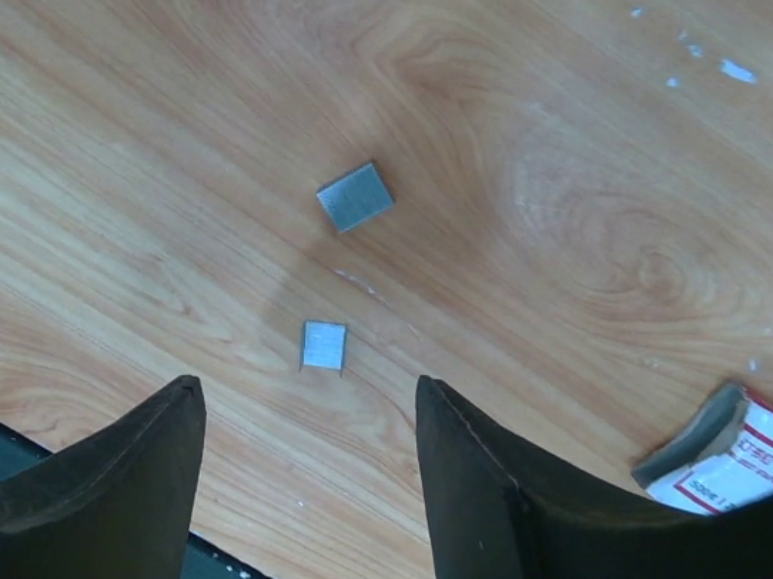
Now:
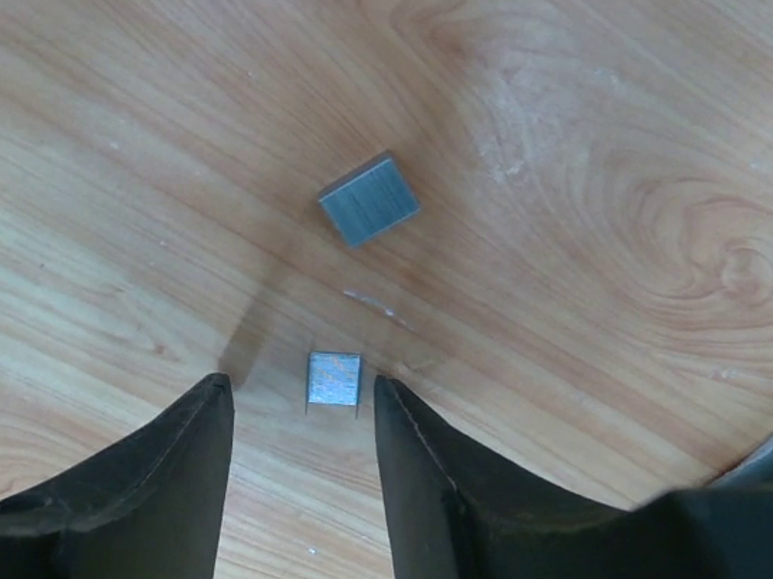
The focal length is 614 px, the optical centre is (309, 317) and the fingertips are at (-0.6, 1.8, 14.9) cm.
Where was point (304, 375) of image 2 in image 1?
[299, 341]
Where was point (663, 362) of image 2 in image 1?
[596, 348]
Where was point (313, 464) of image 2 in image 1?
[303, 420]
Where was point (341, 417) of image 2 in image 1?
[329, 379]
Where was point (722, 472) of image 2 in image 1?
[650, 451]
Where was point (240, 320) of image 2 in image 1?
[251, 289]
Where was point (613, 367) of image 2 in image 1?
[554, 349]
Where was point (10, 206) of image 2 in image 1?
[83, 187]
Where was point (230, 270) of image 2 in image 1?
[247, 248]
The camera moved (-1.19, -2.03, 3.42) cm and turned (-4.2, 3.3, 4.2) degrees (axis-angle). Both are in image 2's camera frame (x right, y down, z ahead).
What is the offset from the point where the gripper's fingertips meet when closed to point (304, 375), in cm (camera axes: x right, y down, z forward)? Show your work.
Same point in image 1: (299, 341)
Lens distortion: small
Corrected for the turn = (299, 341) rotated by (4.2, -3.3, -4.2) degrees = (264, 298)
Shift in y = 298 - 375 = -77 px
Pixels from centre = 298 - 317 = -19 px
Depth = (focal length × move down - pixels from centre × move ahead) / shift = (614 × (-2.03) - (-19) × 3.42) / (-77) = (-1246.42 - (-64.98)) / (-77) = -1181.44 / (-77) = 15.3 cm
Right of the camera = (x - centre x) × depth / focal length = (304 - 309) × 15.3 / 614 = -0.1 cm
Down from the camera = (y - centre y) × depth / focal length = (375 - 317) × 15.3 / 614 = 1.4 cm
Offset = (right, down, depth) - fingertips = (-0.1, 1.4, 15.3) - (-0.6, 1.8, 14.9) = (0.5, -0.4, 0.4) cm
Would closing now pinch that exact spot? maybe
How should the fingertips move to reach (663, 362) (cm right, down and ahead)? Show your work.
Same point in image 1: (596, 348)
Lens distortion: small
Corrected for the turn = (596, 348) rotated by (4.2, -3.3, -4.2) degrees = (554, 283)
Shift in x = 554 - 663 = -109 px
Pixels from centre = 554 - 309 = 245 px
Depth = (focal length × move right - pixels from centre × move ahead) / shift = (614 × (-1.19) - 245 × 3.42) / (-109) = (-730.66 - 837.9) / (-109) = -1568.56 / (-109) = 14.4 cm
Right of the camera = (x - centre x) × depth / focal length = (663 - 309) × 14.4 / 614 = 8.3 cm
Down from the camera = (y - centre y) × depth / focal length = (362 - 317) × 14.4 / 614 = 1.1 cm
Offset = (right, down, depth) - fingertips = (8.3, 1.1, 14.4) - (-0.6, 1.8, 14.9) = (8.9, -0.7, -0.5) cm
Would closing now pinch that exact spot? no
